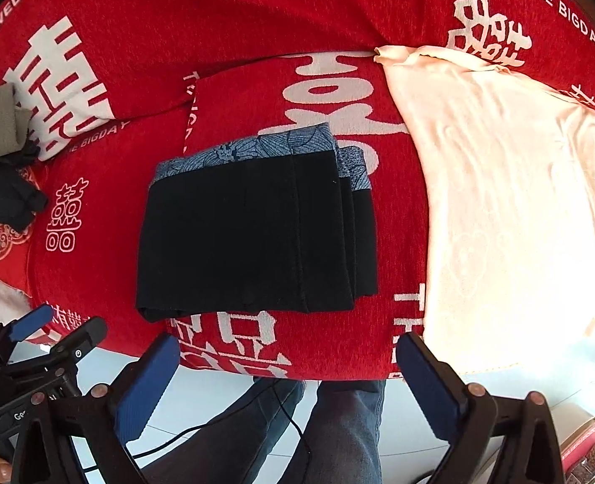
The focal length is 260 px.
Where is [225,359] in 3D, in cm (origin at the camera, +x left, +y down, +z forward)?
(10.5, 17.2, 34.2)

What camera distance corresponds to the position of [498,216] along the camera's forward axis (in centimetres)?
25.9

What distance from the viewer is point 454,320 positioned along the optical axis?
10.04 inches

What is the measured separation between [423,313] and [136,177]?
49.8 centimetres

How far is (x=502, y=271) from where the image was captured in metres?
0.246

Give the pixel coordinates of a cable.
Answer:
(283, 409)

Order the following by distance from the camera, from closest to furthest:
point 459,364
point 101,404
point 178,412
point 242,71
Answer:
1. point 101,404
2. point 459,364
3. point 242,71
4. point 178,412

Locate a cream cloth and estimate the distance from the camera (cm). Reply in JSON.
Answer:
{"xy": [503, 209], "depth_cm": 25.8}

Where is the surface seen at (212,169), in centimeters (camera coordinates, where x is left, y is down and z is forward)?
(9.6, -8.4, 27.7)

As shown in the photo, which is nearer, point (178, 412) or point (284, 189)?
point (284, 189)

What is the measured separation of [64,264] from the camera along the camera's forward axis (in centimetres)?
38.2

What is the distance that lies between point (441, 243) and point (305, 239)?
0.535ft

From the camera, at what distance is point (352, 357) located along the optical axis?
0.967 feet

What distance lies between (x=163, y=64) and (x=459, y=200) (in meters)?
0.519

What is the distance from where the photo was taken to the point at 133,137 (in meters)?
0.416

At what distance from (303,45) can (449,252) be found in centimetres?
37.5

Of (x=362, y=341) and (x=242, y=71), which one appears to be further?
(x=242, y=71)

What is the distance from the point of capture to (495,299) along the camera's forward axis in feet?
0.802

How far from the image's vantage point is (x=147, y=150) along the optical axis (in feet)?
1.328
